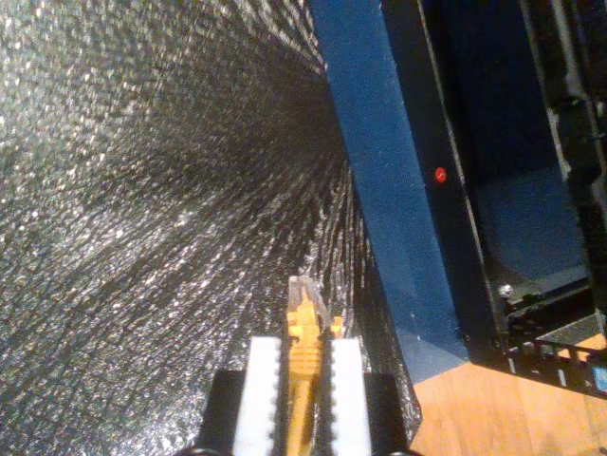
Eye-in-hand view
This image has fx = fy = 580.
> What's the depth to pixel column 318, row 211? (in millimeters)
The camera is 368 mm from pixel column 318, row 211.
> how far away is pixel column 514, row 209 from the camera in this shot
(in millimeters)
451 mm.
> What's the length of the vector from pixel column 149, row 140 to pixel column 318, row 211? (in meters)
About 0.111 m.
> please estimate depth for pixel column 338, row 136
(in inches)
About 15.0 in.
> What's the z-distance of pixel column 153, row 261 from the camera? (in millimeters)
Roughly 325 mm.
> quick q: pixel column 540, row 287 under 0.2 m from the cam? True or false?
false
